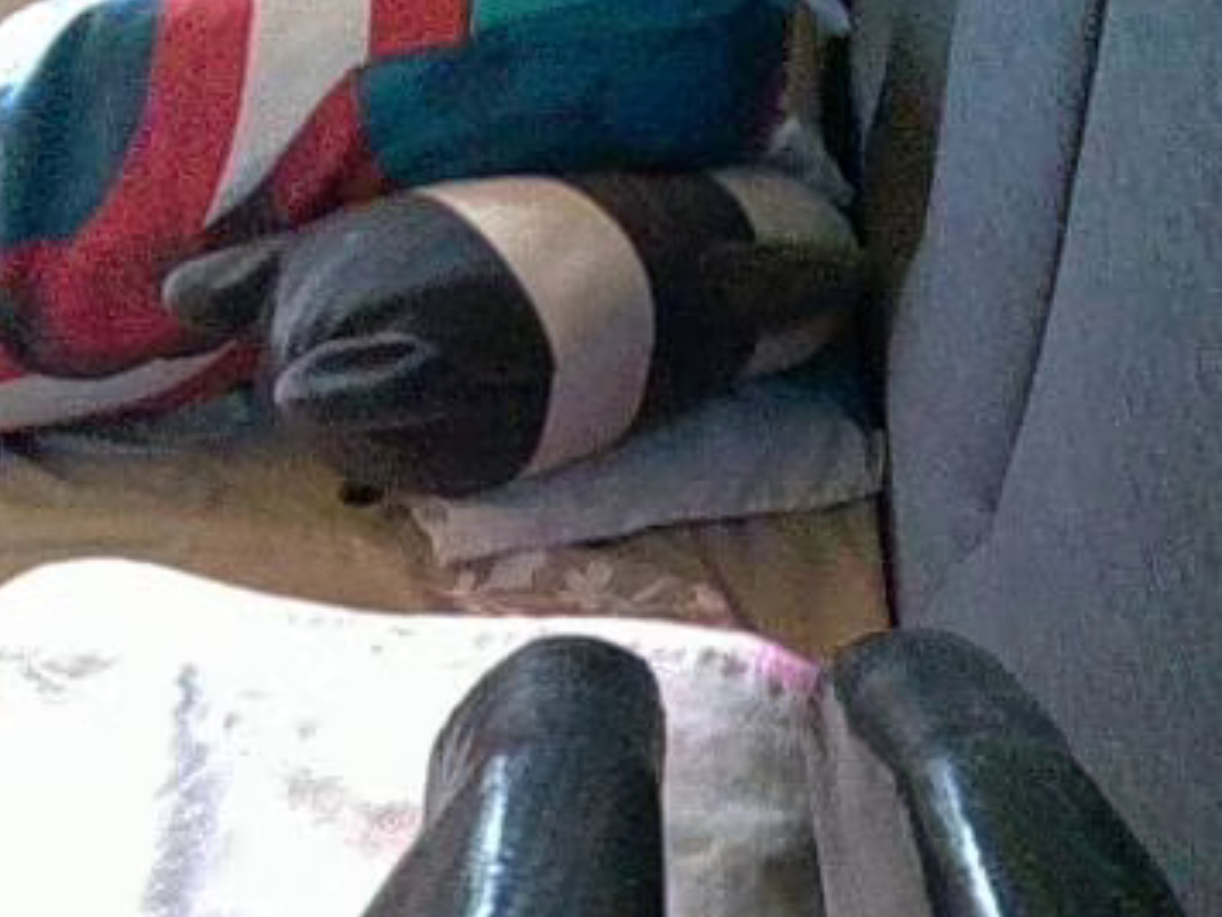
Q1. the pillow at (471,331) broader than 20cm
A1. Nope.

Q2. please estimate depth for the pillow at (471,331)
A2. 60.1cm.

